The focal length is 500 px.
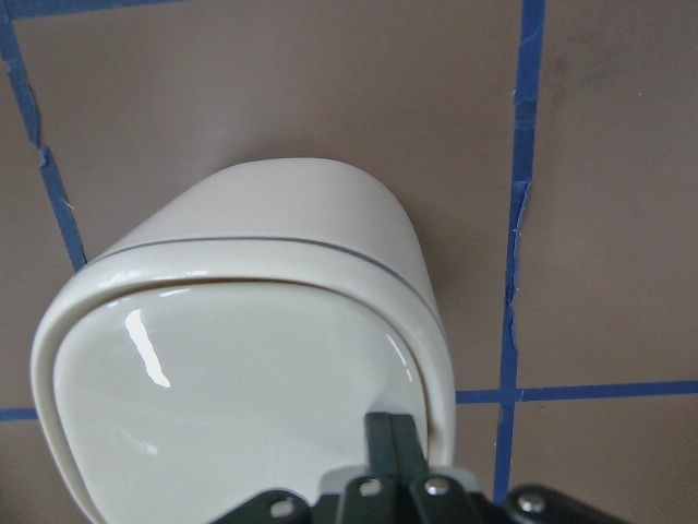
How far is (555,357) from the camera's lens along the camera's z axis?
29.9cm

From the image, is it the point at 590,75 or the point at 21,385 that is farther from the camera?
the point at 21,385

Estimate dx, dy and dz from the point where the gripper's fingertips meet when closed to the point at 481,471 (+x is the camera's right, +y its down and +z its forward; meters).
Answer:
(0.074, 0.083, 0.181)

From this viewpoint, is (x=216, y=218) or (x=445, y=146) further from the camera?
(x=445, y=146)

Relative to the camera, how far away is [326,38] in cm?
22.9

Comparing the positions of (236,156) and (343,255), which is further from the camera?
(236,156)

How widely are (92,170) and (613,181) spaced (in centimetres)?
26.6

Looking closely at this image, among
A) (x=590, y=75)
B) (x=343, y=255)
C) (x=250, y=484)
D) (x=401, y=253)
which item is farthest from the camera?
(x=590, y=75)

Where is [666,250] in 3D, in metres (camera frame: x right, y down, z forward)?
(0.166, -0.004, 0.268)

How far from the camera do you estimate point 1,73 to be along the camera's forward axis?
0.778 feet

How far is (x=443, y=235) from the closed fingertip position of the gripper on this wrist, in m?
0.136

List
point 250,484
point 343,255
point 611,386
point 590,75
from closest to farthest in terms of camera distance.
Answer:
point 343,255
point 250,484
point 590,75
point 611,386

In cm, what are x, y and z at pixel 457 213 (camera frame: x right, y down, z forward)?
(5.3, -2.4, 26.3)

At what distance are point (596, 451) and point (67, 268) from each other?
0.345 m

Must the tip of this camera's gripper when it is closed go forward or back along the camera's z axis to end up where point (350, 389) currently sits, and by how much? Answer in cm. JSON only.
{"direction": "back", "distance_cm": 1.9}

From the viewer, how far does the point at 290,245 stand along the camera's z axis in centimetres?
13.1

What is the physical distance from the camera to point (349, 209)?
0.175 meters

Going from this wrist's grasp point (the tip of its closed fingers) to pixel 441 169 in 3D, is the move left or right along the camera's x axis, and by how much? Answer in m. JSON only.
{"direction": "right", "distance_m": 0.032}

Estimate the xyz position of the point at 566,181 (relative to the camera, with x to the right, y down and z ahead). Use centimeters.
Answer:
(10.6, -3.9, 25.4)

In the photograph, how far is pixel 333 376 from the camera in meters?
0.139

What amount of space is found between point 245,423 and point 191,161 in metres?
0.155

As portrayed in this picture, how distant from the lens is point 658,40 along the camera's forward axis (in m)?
0.225

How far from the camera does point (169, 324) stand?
131 mm

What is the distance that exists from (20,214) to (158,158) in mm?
85

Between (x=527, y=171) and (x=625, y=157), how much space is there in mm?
48

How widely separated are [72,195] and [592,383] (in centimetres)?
31.6

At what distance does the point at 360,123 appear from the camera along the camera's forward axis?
245mm
